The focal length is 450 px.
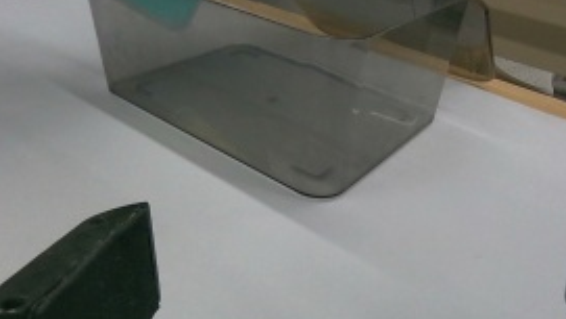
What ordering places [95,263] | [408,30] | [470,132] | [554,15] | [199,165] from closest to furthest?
[95,263]
[408,30]
[199,165]
[470,132]
[554,15]

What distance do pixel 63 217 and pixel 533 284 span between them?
0.251 meters

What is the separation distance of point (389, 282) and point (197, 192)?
0.124 metres

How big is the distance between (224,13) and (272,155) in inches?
3.28

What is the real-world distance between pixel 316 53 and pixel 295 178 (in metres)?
0.079

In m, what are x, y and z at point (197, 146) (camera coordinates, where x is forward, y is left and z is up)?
(0.315, 0.057, 0.008)

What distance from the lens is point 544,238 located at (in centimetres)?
25.1

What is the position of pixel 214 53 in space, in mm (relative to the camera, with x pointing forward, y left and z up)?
(272, 39, 61)

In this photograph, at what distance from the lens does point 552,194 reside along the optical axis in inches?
11.29

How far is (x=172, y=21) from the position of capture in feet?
0.936

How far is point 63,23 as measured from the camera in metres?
0.503

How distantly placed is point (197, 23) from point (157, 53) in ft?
0.166

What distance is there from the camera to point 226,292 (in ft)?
0.695

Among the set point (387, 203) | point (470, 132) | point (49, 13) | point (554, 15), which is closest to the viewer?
point (387, 203)

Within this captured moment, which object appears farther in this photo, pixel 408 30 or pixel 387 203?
pixel 387 203

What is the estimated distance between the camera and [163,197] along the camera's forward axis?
26.9 cm

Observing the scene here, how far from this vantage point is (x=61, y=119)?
1.107ft

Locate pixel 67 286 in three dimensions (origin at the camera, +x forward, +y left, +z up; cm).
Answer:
(6.3, 2.9, -1.7)

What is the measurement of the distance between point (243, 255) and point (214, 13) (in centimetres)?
13.2

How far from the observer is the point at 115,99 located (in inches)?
14.50

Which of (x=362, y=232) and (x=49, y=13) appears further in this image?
(x=49, y=13)

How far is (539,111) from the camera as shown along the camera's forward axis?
39.0 cm
